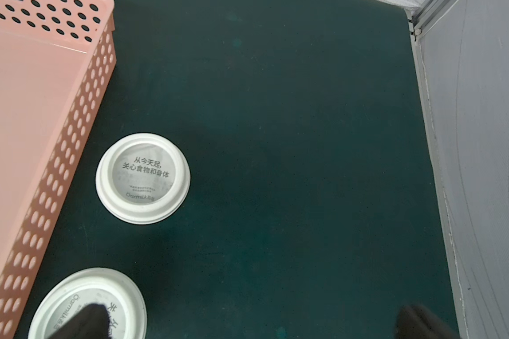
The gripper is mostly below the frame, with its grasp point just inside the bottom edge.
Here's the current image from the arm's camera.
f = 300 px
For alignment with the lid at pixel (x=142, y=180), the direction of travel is left.
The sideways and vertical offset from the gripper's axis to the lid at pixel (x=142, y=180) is 9.0 cm left and 4.4 cm down.
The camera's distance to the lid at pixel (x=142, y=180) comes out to 25.2 cm.
